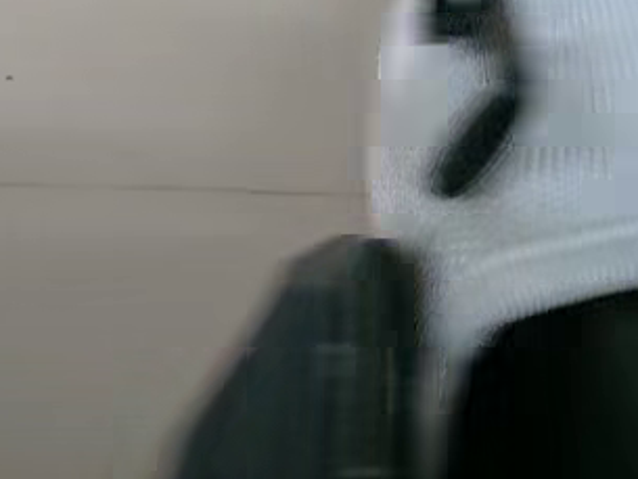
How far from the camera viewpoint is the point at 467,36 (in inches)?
4.27

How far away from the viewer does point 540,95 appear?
9.2 centimetres

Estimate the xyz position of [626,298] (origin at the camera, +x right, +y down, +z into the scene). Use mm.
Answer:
(26, 5, 67)

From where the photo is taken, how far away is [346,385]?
65 millimetres

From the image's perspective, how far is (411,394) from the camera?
7.5 cm

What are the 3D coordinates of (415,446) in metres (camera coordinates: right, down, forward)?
(0.009, 0.018, 0.072)

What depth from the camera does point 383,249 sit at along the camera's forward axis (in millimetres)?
87

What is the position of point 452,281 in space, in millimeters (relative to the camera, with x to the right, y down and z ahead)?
(13, 4, 79)

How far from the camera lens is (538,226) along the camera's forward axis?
7.6cm

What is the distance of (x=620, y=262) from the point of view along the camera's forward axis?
0.071m

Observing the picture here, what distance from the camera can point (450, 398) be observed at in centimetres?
7.4

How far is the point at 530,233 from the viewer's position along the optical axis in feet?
0.250
